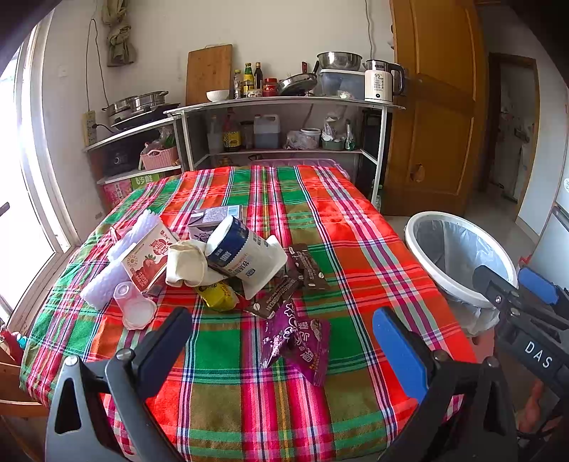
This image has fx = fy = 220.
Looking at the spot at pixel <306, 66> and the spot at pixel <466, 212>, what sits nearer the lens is the spot at pixel <306, 66>.
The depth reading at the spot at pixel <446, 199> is 122.8 cm.
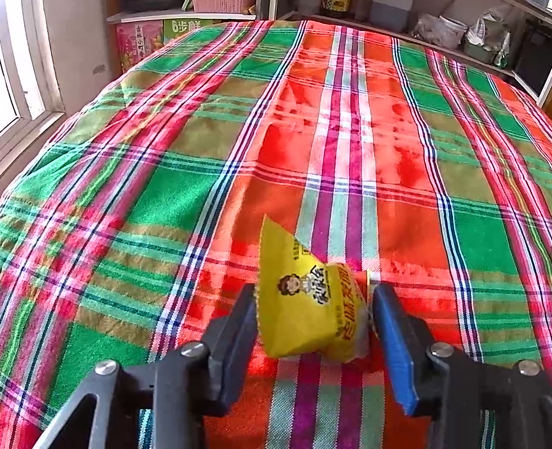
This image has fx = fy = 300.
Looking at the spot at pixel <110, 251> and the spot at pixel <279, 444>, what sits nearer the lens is the spot at pixel <279, 444>.
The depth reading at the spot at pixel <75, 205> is 15.5 cm.
